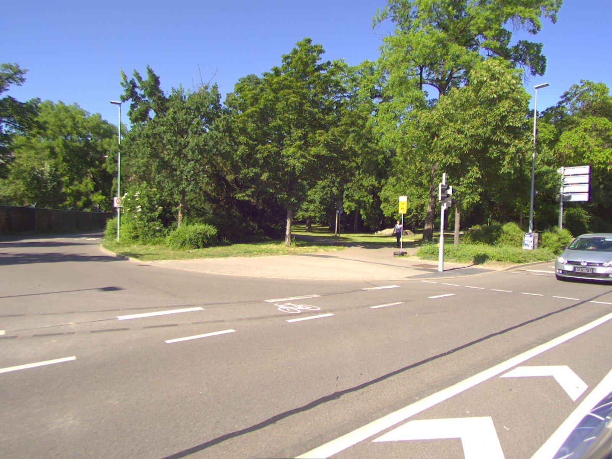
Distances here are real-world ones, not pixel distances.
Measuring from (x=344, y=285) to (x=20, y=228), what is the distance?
108 feet

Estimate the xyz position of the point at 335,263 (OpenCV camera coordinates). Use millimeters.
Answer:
(1141, 1289, 14933)

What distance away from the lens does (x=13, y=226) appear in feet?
101

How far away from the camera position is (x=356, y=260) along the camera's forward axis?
1623 centimetres

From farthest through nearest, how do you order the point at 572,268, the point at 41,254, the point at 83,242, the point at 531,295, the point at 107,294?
1. the point at 83,242
2. the point at 41,254
3. the point at 572,268
4. the point at 531,295
5. the point at 107,294

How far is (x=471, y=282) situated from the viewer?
1121 cm

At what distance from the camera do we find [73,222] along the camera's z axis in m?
40.7

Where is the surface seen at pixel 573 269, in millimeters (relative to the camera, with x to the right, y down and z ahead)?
(8057, 1161, 11695)

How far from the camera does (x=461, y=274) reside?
42.1 feet

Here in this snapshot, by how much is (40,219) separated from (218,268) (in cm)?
2912

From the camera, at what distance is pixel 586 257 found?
11467 mm

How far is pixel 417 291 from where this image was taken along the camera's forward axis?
9297 millimetres

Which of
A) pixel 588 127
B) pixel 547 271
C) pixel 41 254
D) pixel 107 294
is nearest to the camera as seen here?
pixel 107 294

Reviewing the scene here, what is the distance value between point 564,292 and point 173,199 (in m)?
22.6

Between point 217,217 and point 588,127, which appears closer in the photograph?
point 217,217

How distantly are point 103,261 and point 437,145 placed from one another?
57.7ft

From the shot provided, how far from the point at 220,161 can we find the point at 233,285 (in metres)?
14.5

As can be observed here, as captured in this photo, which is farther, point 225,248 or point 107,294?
point 225,248

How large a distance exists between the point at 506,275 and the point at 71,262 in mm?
15319

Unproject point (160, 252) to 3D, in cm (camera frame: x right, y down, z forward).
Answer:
(-689, 105, 1773)

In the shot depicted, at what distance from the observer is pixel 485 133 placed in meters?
17.5

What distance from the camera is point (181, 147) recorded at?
899 inches

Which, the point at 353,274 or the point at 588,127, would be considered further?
the point at 588,127
